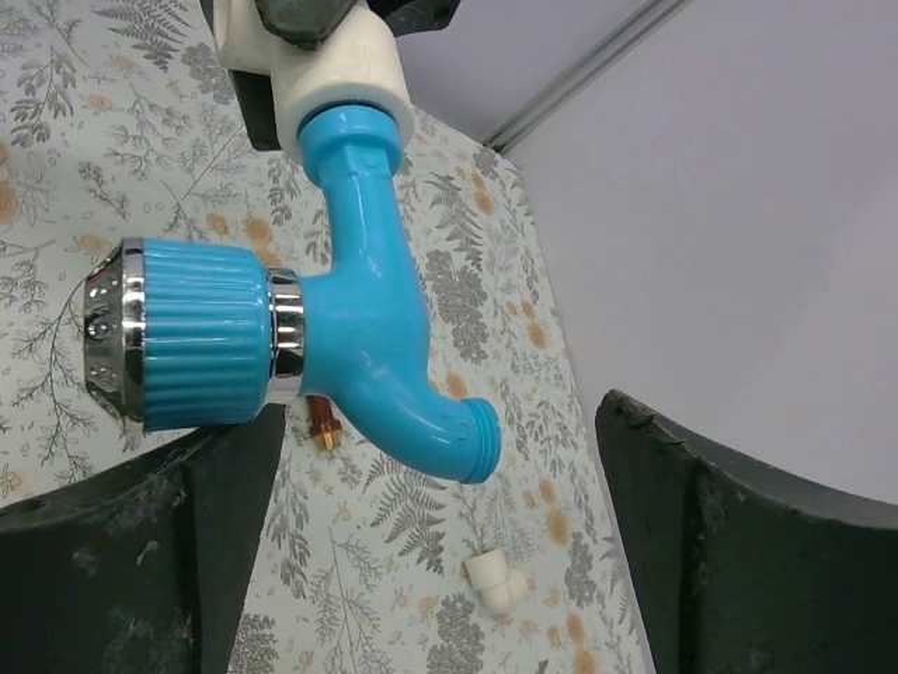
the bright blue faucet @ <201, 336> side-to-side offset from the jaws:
42 mm left
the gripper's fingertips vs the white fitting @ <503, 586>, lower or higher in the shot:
Higher
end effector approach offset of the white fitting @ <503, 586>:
60 mm
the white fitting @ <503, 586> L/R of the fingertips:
Right
